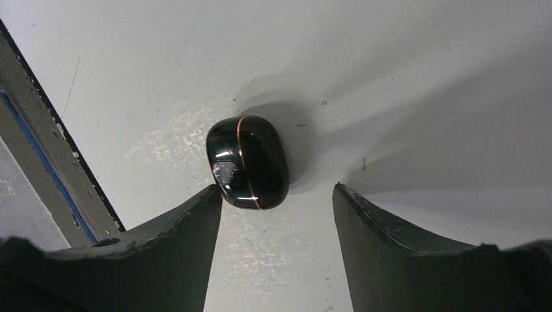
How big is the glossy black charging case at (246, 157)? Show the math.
Real span ≈ 5.0 cm
Edge pixels: (237, 117), (258, 209)
Apparent span = √((258 - 237)² + (209 - 117)²) = 94 px
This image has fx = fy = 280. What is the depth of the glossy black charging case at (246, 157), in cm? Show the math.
Distance from the camera = focal length × real span / apparent span = 280 × 5.0 / 94 = 14.9 cm
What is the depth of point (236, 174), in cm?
14.5
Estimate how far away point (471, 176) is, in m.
0.12
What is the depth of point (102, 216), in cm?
27.8
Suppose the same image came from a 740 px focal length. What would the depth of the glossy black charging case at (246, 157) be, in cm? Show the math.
Distance from the camera = focal length × real span / apparent span = 740 × 5.0 / 94 = 39.4 cm
